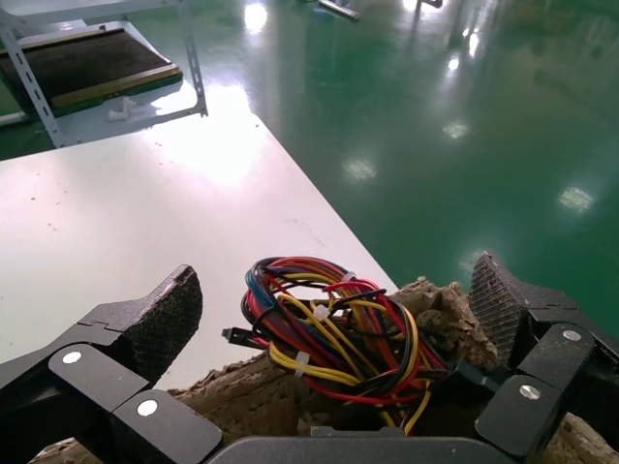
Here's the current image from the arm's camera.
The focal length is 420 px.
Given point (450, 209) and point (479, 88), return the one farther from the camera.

Ranking point (450, 209) and point (479, 88) by depth, the farther comes out as point (479, 88).

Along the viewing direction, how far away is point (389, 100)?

Measured from the camera, point (389, 100) is 2.37 m away.

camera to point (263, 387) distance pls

From where the picture was taken, point (263, 387) is about 0.18 m away.

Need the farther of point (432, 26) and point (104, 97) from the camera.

Between point (432, 26) and point (104, 97), the greater distance from the camera belongs to point (432, 26).

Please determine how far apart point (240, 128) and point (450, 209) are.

A straight line from point (240, 128) to point (450, 209) would be 1.15 m long.

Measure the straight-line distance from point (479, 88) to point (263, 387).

The 3D distance between point (479, 88) and point (263, 387) comes to 2.65 m.

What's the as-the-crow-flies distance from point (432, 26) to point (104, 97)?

The distance from point (432, 26) to point (104, 97) is 2.60 m.

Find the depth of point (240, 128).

The camera's distance to point (240, 128) comes out to 0.83 m.

